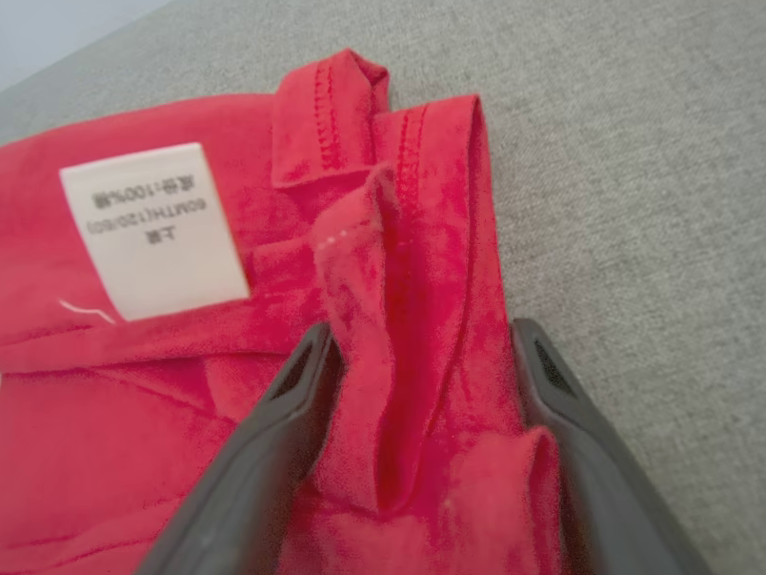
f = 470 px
<question>How about the white care label, does it exceed 1 centimeter across? Answer yes or no.</question>
<answer>yes</answer>
<question>Tell me the distance from the camera to the red garment. Round it. Tell me briefly.</question>
<answer>12 centimeters.</answer>
